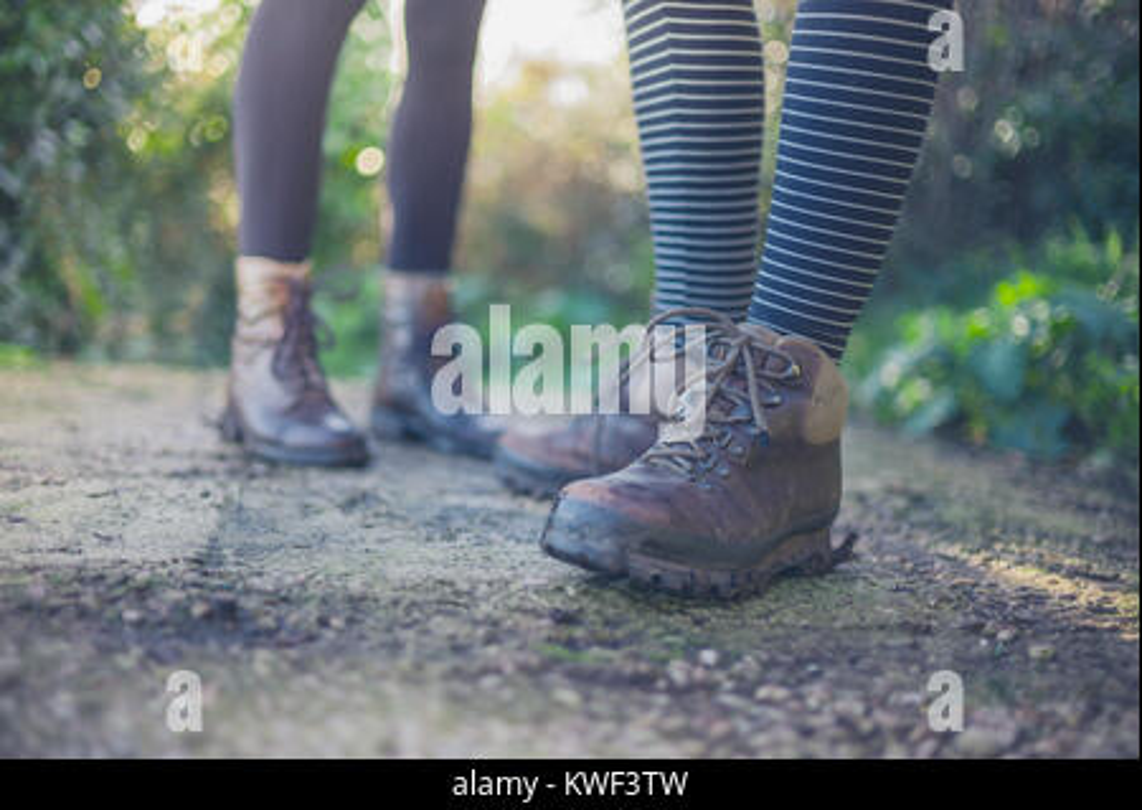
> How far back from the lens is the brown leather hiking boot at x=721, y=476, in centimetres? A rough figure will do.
113
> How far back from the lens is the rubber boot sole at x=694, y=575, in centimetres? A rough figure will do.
110
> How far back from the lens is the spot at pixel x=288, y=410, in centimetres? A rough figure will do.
151
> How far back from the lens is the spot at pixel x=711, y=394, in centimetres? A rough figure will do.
115
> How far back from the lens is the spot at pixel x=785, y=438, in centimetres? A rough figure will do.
115
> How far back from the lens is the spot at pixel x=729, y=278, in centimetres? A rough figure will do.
130
